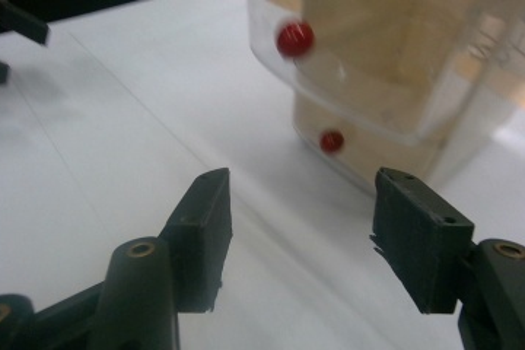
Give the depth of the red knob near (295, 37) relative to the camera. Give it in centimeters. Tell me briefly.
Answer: Measured from the camera, the red knob near (295, 37) is 13.6 centimeters away.
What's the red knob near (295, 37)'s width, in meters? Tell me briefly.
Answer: The red knob near (295, 37) has a width of 0.015 meters.
